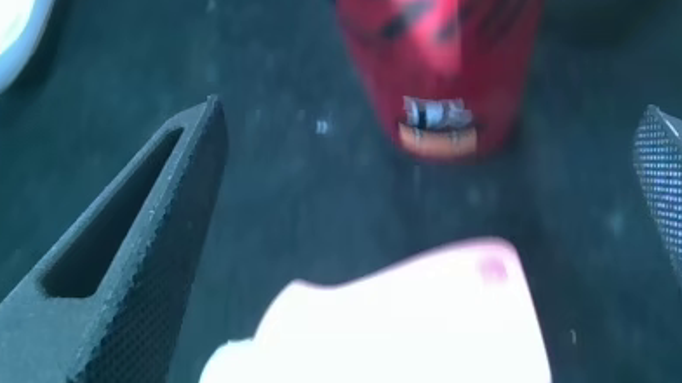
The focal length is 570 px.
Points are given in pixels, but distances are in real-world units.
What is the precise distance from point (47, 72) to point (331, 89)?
0.136 meters

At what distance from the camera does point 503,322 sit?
0.578ft

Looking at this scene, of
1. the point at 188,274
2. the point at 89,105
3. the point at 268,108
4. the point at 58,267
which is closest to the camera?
the point at 58,267

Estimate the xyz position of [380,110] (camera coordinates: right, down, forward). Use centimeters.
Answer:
(1.3, -2.7, 18.4)

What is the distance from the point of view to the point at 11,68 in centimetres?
25.1

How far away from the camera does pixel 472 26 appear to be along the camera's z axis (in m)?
0.115

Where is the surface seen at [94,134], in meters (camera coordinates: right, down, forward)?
(-0.107, -0.025, 0.254)

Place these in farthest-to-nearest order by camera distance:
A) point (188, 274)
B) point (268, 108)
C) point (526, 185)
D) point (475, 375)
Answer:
point (268, 108)
point (526, 185)
point (475, 375)
point (188, 274)

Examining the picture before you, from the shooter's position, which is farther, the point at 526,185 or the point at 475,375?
the point at 526,185

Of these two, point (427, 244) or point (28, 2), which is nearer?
point (427, 244)

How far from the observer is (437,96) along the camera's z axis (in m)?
0.147

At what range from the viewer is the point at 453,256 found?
7.36 inches

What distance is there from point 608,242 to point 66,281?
0.568 ft

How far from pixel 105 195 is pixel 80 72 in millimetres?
191

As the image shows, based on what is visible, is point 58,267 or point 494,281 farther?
point 494,281

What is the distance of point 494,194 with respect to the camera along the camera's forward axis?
20.9cm

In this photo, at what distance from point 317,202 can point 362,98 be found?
0.152 feet

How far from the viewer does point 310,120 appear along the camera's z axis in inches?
9.17

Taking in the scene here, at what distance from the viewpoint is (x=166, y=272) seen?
0.102 m

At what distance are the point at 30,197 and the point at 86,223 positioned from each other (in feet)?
0.603

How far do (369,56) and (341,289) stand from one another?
88 millimetres

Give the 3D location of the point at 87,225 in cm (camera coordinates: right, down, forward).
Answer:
(-4.0, 0.5, 9.4)

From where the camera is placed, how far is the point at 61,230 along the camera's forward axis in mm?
246
